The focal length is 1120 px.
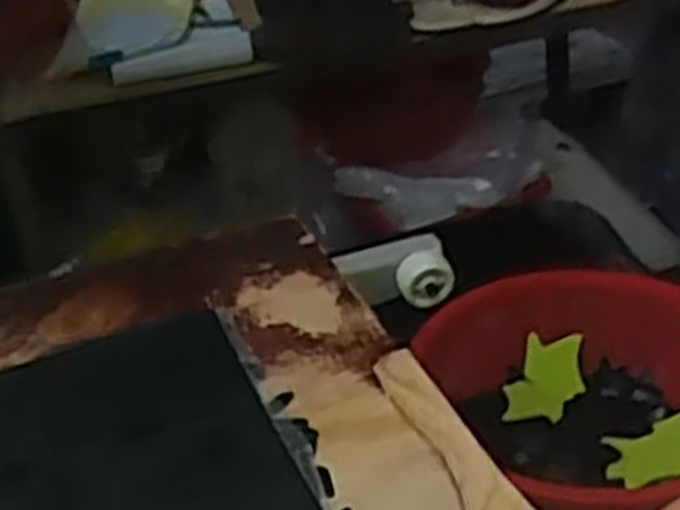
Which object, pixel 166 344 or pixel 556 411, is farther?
pixel 556 411

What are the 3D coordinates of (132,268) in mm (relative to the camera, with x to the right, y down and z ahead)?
(-152, 10, 827)

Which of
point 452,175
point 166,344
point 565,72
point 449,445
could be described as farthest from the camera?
point 565,72

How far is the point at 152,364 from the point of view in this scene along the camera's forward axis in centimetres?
73.9

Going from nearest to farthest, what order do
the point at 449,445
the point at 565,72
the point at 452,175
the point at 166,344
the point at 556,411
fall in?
the point at 449,445
the point at 166,344
the point at 556,411
the point at 452,175
the point at 565,72

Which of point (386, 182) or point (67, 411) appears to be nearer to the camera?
point (67, 411)

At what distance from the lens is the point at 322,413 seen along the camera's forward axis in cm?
68.7

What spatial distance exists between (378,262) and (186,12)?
1.109 m

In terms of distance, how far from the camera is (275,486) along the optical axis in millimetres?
630

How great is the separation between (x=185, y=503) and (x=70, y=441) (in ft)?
0.307

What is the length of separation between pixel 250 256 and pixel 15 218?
3.519ft

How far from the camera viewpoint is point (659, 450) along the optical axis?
1188mm

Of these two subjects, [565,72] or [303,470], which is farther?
[565,72]

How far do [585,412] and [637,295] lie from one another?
15.3cm

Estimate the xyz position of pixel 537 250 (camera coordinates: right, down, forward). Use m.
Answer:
(0.285, -0.006, 1.596)

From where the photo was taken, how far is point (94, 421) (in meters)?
0.691

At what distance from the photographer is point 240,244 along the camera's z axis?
848 mm

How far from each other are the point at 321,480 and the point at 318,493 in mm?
12

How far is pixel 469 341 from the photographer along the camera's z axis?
4.292 feet

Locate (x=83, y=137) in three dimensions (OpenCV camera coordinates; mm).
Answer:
(-373, -169, 1663)

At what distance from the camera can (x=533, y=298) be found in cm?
131.5

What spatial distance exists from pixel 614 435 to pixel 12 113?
886mm

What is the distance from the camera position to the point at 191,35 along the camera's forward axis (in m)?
1.687
